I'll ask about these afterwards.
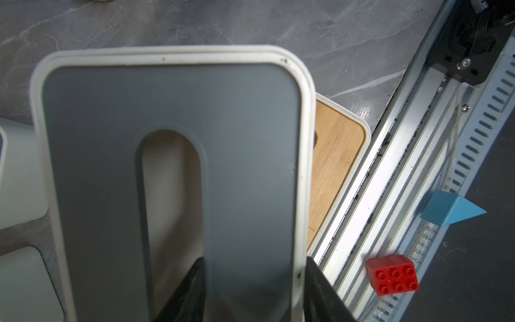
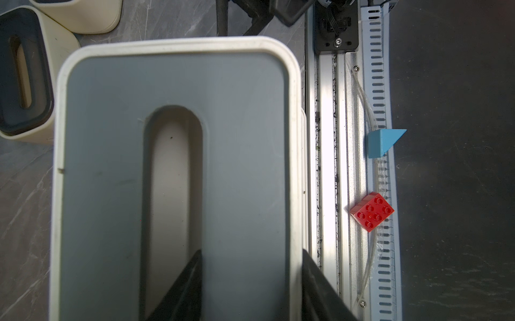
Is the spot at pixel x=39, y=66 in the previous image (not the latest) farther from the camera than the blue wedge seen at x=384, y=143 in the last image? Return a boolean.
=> false
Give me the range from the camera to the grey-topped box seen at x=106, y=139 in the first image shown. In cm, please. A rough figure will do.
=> 8 centimetres
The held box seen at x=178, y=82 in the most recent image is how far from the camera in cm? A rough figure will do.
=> 8 centimetres
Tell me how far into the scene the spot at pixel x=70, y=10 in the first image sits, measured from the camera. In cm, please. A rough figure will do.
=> 27 centimetres
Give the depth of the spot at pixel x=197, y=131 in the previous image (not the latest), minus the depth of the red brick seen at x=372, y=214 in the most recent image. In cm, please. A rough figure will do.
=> -19 centimetres
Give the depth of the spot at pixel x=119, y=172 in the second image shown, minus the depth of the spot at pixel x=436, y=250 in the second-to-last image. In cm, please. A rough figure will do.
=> -16 centimetres
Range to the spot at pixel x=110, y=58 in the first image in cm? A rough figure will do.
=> 7 centimetres
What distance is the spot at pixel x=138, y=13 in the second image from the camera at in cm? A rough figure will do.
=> 35 centimetres
